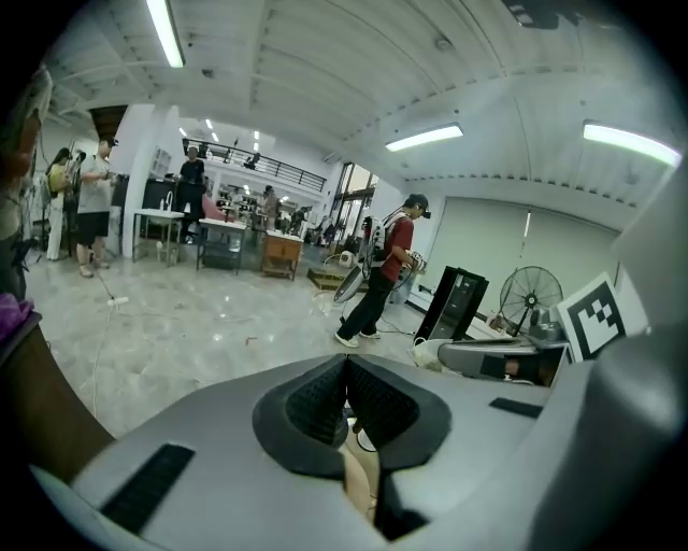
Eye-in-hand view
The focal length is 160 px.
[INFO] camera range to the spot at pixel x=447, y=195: 2.92 m
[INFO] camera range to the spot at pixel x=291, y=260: 2.98 m
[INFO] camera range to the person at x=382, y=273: 1.38 m
